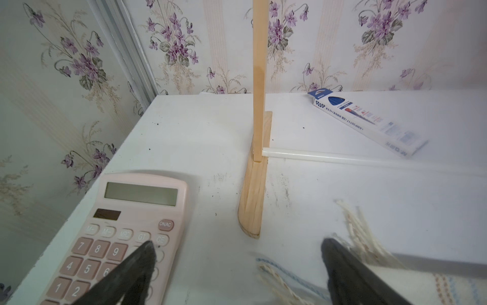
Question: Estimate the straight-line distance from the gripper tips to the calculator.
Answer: 16.2cm

